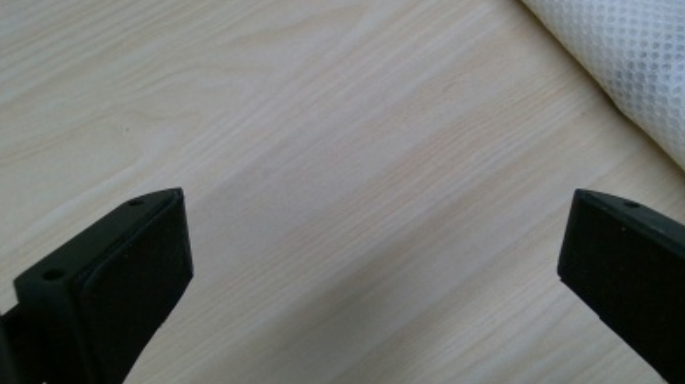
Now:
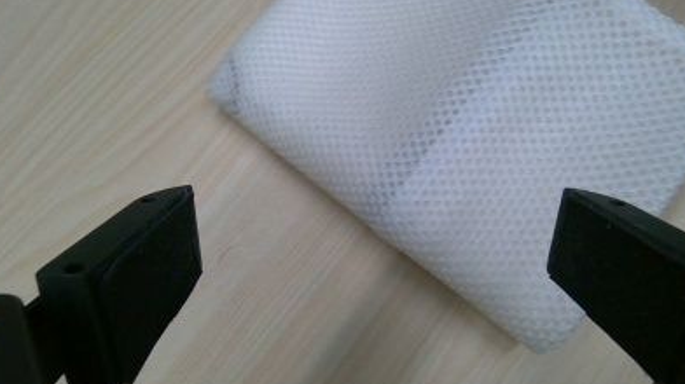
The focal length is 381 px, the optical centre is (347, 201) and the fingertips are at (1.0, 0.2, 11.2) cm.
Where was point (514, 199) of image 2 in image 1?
out of view
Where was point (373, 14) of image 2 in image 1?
out of view
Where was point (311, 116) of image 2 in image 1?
out of view
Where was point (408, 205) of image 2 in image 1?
[665, 90]
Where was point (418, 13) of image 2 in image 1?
out of view
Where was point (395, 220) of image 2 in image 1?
[646, 104]
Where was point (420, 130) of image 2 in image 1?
out of view
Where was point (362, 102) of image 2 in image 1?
out of view
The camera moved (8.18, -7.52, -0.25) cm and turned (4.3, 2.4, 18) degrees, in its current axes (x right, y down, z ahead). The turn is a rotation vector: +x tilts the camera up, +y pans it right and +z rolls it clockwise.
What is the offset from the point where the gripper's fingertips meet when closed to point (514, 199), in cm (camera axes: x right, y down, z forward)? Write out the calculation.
Same point in image 1: out of view, so can't triangulate
Depth by eye ~ 16.7 cm
Right of the camera = (x - centre x) * depth / focal length = (514 - 347) * 16.7 / 381 = 7.3 cm
Down from the camera = (y - centre y) * depth / focal length = (199 - 201) * 16.7 / 381 = -0.1 cm
From the fingertips = (right, down, depth) - fingertips = (7.3, -0.1, 16.7) - (1.0, 0.2, 11.2) = (6.3, -0.3, 5.5) cm
Between the fingers? no
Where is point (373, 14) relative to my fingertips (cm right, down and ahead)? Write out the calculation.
Same point in image 1: out of view, so can't triangulate
Depth by eye ~ 20.7 cm
Right of the camera = (x - centre x) * depth / focal length = (373 - 347) * 20.7 / 381 = 1.4 cm
Down from the camera = (y - centre y) * depth / focal length = (14 - 201) * 20.7 / 381 = -10.2 cm
From the fingertips = (right, down, depth) - fingertips = (1.4, -10.2, 20.7) - (1.0, 0.2, 11.2) = (0.4, -10.4, 9.5) cm
Between the fingers? no
